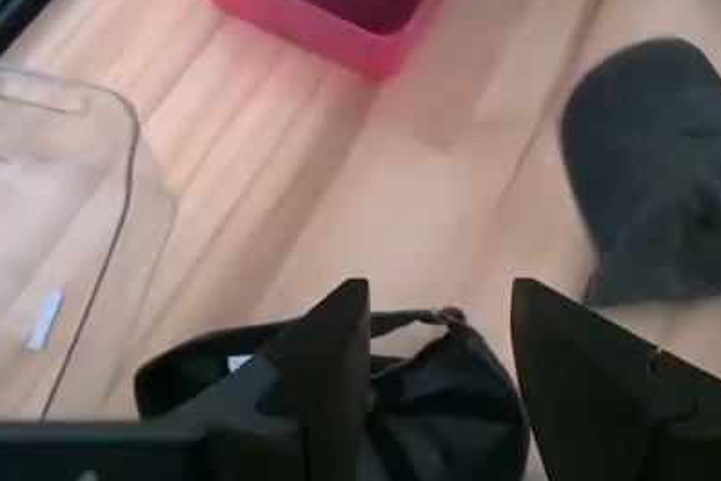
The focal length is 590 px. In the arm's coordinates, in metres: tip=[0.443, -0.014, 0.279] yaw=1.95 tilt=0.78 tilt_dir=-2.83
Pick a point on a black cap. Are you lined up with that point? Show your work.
Black cap: pixel (395, 422)
Where the gripper would land if lowered vertically: (380, 423)
Offset right in the image: about 0.009 m
Offset up in the image: about 0.001 m
Image right, in the arm's axes = (cos(yaw), sin(yaw)) = (cos(1.95), sin(1.95)) = (-0.370, 0.929)
Image up, in the arm's axes = (-sin(yaw), cos(yaw)) = (-0.929, -0.370)
Move = offset right * image right + offset up * image up = 0.009 * (-0.370, 0.929) + 0.001 * (-0.929, -0.370) = (-0.004, 0.008) m
Target = tip + move = (0.443, -0.014) + (-0.004, 0.008) = (0.439, -0.006) m
Distance to move = sqrt((-0.004)^2 + 0.008^2) = 0.009 m
Lined up (within 0.02 m)? 0.009 < 0.02, so yes
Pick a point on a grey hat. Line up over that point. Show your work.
Grey hat: pixel (694, 184)
Where the gripper would land if lowered vertically: (380, 423)
Offset right in the image: about 0.185 m
Offset up in the image: about 0.130 m
Image right, in the arm's axes = (cos(yaw), sin(yaw)) = (cos(1.95), sin(1.95)) = (-0.370, 0.929)
Image up, in the arm's axes = (-sin(yaw), cos(yaw)) = (-0.929, -0.370)
Move = offset right * image right + offset up * image up = 0.185 * (-0.370, 0.929) + 0.130 * (-0.929, -0.370) = (-0.189, 0.124) m
Target = tip + move = (0.443, -0.014) + (-0.189, 0.124) = (0.254, 0.110) m
Distance to move = sqrt((-0.189)^2 + 0.124^2) = 0.226 m
Lined up before moving (within 0.02 m)? 0.226 >= 0.02, so no
